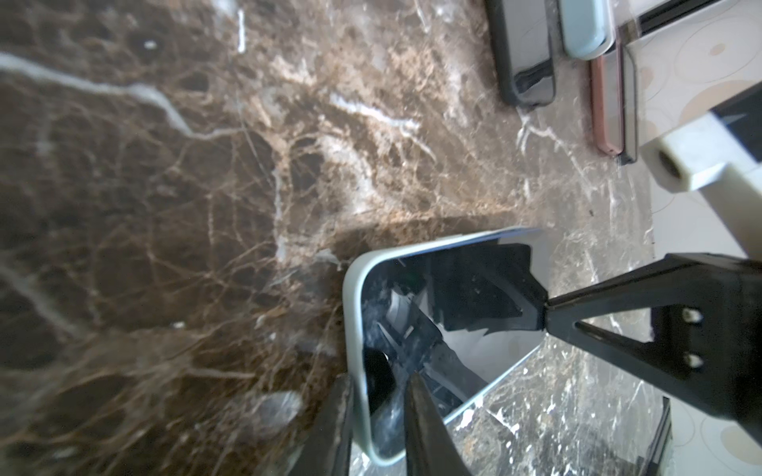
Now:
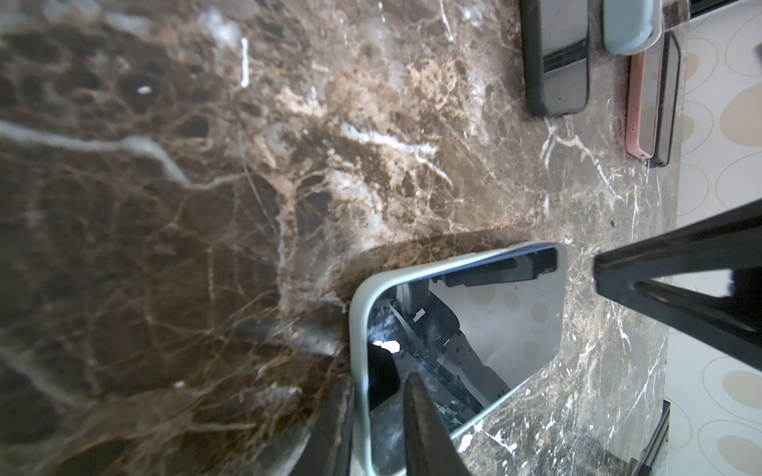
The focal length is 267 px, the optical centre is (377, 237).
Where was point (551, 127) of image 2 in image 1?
[524, 118]
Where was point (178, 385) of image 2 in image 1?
[178, 326]
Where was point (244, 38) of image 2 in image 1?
[240, 10]
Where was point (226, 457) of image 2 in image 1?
[226, 406]
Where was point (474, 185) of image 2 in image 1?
[457, 162]
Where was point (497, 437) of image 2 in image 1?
[498, 415]
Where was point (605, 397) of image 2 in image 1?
[604, 385]
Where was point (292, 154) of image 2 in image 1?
[285, 115]
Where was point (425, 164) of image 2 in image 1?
[410, 139]
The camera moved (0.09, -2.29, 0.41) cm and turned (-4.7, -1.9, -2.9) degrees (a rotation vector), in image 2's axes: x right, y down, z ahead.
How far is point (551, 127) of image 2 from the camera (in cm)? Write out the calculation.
Same point in image 1: (524, 118)
Lens distortion: small
Corrected for the turn = (524, 118) rotated by (4.7, 1.9, 2.9) degrees = (549, 96)
Parallax in y = 96 − 127 = -31 px
Pixels from centre = 96 − 237 = -141 px
Depth = (focal length × move down − pixels from centre × move ahead) / parallax = (267 × (-2.29) − (-141) × 0.41) / (-31) = (-611.43 − (-57.81)) / (-31) = -553.62 / (-31) = 17.9 cm
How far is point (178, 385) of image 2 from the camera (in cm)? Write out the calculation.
Same point in image 1: (178, 326)
Lens distortion: small, but non-square pixels can throw off triangulation
Depth ≈ 7.0 cm
